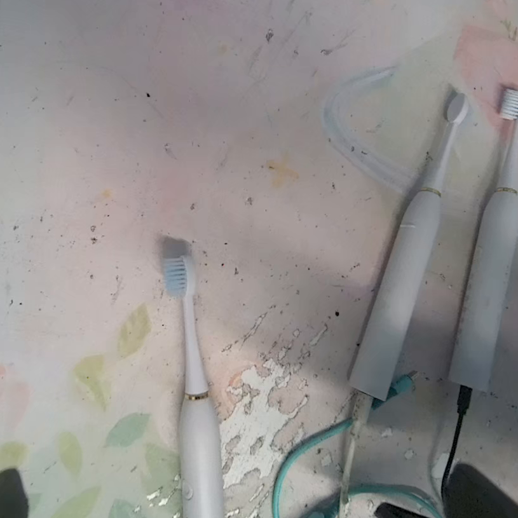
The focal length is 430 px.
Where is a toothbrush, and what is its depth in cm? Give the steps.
Position in the image: (395, 302)
Edges: (366, 393), (461, 94)
Size in the image = √((461 − 366)² + (393 − 94)²) = 314 px
Physical size ≈ 21.5 cm
Distance from the camera = focal length × physical size / size in the image = 430 × 21.5 / 314 = 29.4 cm
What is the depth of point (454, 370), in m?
0.30
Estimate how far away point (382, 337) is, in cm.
28.6
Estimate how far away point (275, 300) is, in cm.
27.8
